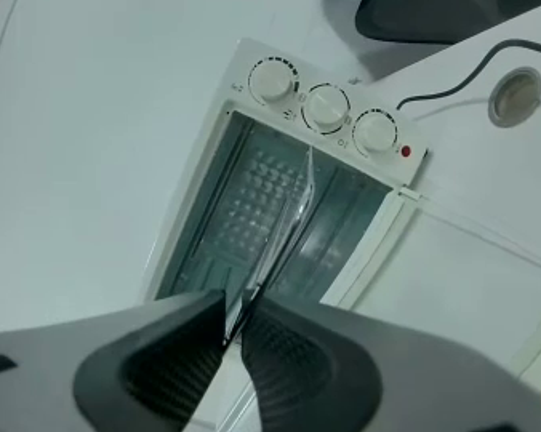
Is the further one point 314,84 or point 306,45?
point 306,45

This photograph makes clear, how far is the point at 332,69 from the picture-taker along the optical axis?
582mm

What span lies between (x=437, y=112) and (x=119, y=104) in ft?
2.56

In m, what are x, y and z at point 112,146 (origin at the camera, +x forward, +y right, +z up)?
(0.630, -0.488, 0.204)

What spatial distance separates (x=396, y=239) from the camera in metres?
0.27

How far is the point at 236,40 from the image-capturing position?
1.794ft

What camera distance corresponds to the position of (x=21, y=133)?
1.967ft

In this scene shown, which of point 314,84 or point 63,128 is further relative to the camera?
point 63,128

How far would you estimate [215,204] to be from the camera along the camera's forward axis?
0.49 m

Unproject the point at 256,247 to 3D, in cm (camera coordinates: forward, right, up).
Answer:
(56.9, -3.1, -7.3)

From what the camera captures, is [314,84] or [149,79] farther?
[149,79]

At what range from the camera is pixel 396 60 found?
0.57 meters

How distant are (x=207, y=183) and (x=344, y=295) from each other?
0.23 m

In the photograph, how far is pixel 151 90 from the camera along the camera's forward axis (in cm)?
58.1

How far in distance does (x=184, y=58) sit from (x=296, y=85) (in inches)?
20.38

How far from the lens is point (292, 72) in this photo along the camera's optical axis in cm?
22.6

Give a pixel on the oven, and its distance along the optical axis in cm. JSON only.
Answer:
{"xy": [325, 109], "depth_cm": 22.8}

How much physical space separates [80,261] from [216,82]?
0.82 metres
